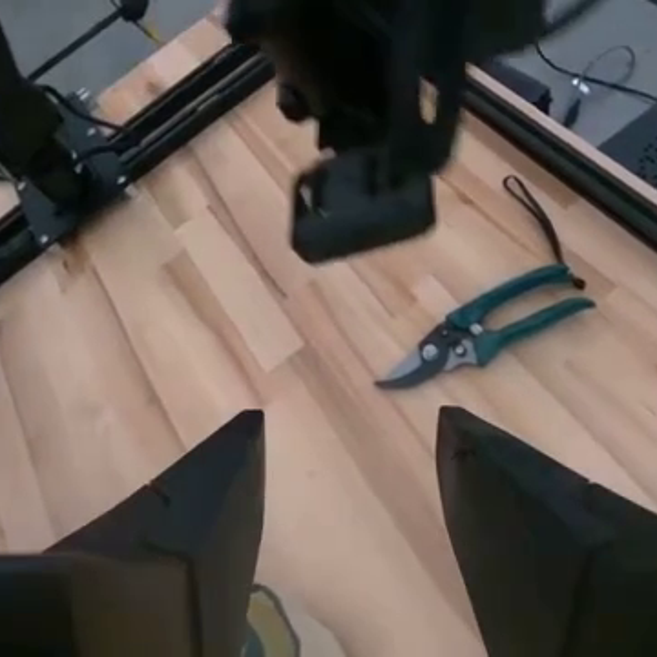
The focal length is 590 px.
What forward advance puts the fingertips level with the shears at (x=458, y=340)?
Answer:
That'd be 32.5 cm.
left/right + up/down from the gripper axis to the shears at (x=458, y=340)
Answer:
You'd move 11.0 cm right and 10.8 cm down.
